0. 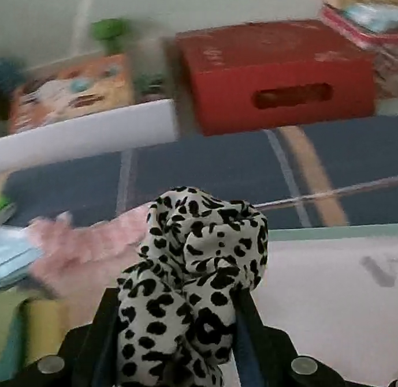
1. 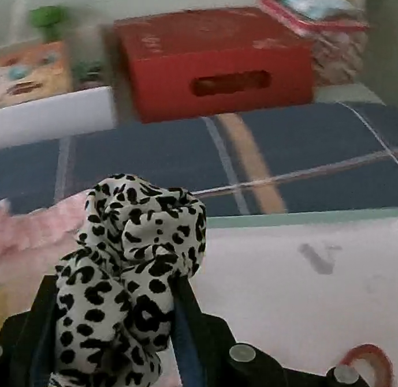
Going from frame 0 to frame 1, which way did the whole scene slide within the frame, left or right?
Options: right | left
left
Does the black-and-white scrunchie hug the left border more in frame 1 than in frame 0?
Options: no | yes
yes
